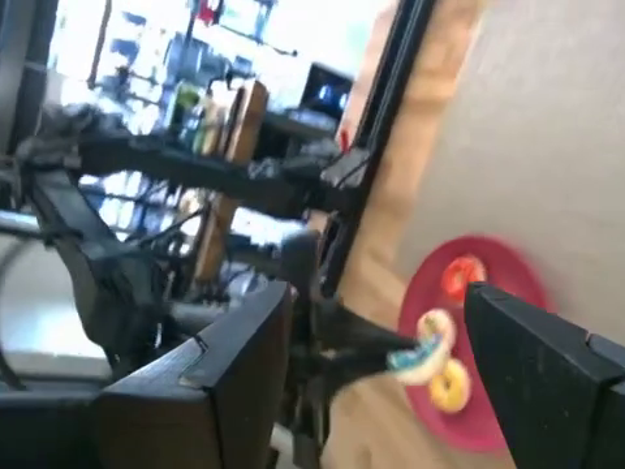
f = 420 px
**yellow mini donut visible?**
Yes

